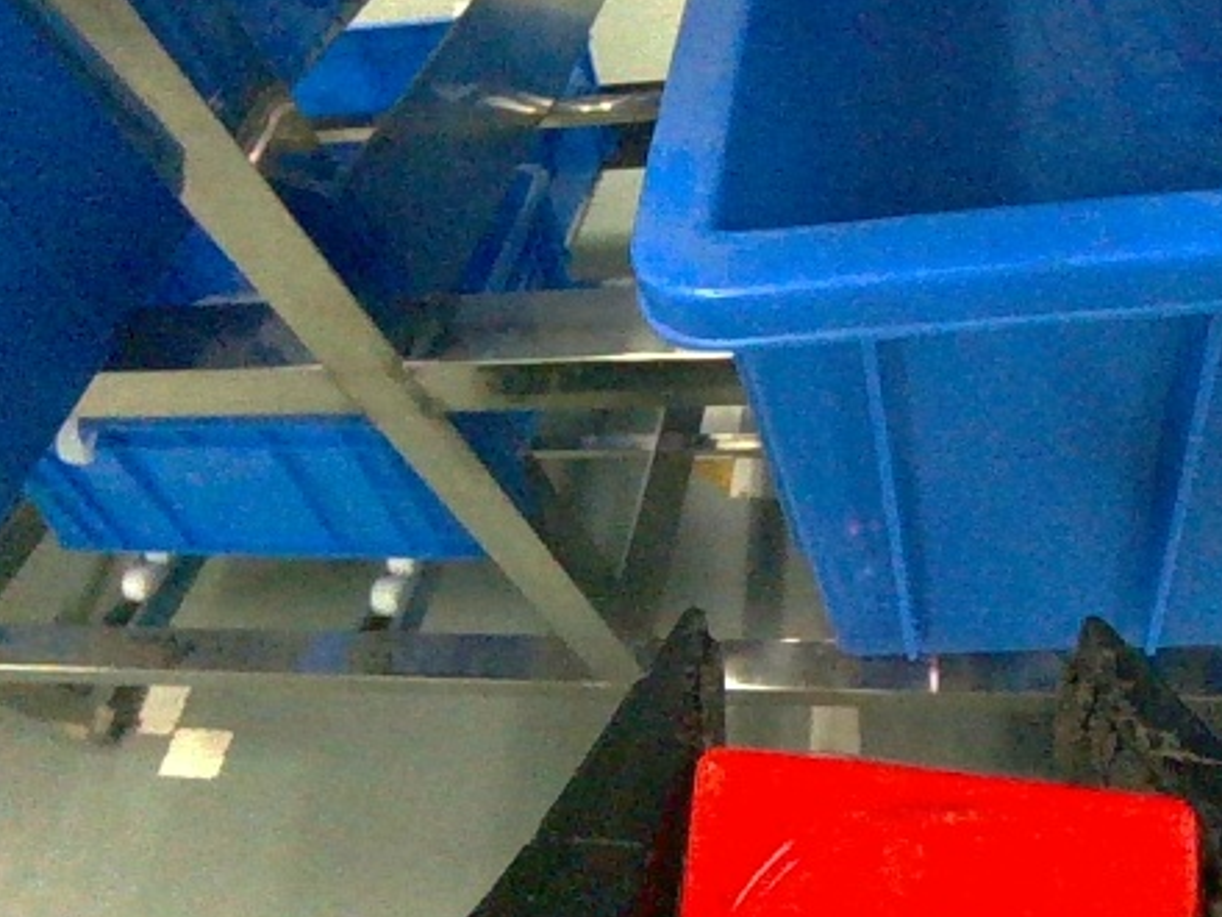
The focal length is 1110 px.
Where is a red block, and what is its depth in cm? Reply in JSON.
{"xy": [865, 898], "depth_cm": 6.5}
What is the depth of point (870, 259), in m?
0.204
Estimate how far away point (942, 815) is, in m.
0.068
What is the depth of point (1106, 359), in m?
0.222
